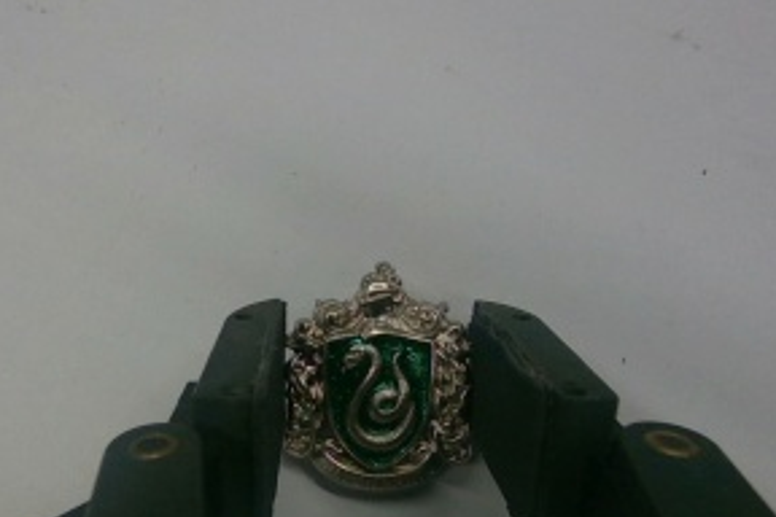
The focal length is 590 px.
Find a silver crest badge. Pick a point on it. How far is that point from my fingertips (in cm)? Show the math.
Where the fingertips would meet: at (374, 348), depth: about 11.2 cm
Silver crest badge: at (378, 362), depth: about 8.5 cm
Ahead = object depth - fingertip depth = 8.5 - 11.2 = -2.7 cm
Right of the fingertips: about -0.1 cm
Down from the fingertips: about 0.0 cm
Straight-line distance = sqrt(ahead^2 + right^2 + down^2) = sqrt((-2.7)^2 + (-0.1)^2 + 0.0^2) = 2.7 cm
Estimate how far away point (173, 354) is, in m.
0.117
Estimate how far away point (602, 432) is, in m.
0.070
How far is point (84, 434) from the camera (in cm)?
11.1
